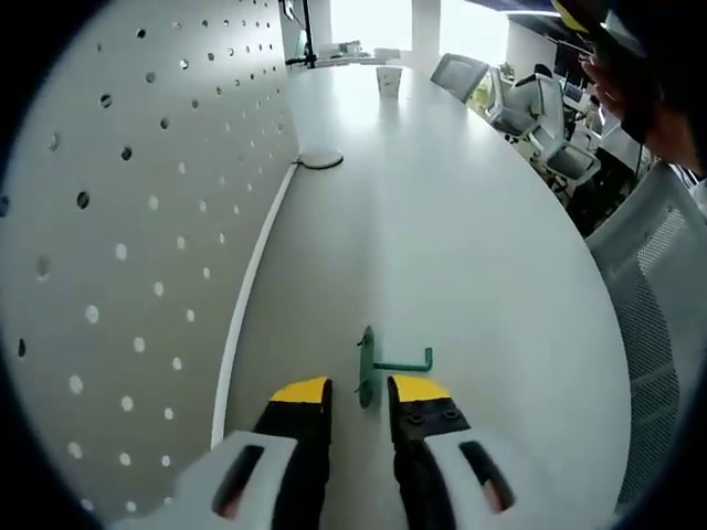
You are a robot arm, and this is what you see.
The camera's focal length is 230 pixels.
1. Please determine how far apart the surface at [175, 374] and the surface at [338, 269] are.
approx. 5.0 inches
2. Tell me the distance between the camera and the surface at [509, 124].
approx. 52.1 inches
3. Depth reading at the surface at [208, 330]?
approx. 4.3 inches
